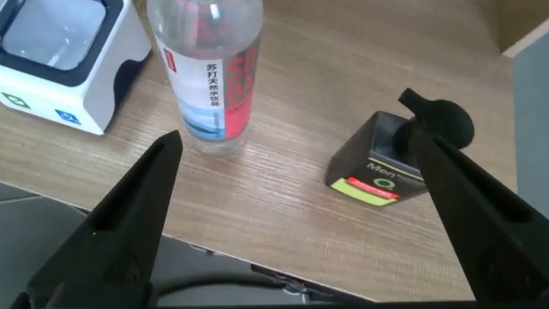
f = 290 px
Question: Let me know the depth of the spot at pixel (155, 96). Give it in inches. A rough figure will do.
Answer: Looks like 12 in.

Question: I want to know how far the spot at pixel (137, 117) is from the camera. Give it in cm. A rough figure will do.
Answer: Somewhere near 30 cm.

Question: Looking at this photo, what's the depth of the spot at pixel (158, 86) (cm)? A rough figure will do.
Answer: It's 31 cm away.

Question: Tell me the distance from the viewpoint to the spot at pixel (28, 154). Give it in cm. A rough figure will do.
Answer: It's 27 cm away.

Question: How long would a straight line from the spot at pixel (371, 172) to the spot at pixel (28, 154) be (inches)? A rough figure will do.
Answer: Just about 12 in.

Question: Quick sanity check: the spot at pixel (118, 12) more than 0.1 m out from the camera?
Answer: yes

